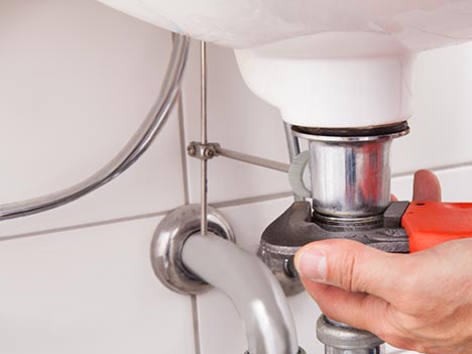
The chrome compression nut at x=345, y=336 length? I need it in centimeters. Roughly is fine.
4
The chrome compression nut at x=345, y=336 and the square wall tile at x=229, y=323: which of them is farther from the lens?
square wall tile
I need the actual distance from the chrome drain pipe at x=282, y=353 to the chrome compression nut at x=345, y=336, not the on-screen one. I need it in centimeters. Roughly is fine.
6
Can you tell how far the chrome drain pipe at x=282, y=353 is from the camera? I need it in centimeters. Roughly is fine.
89
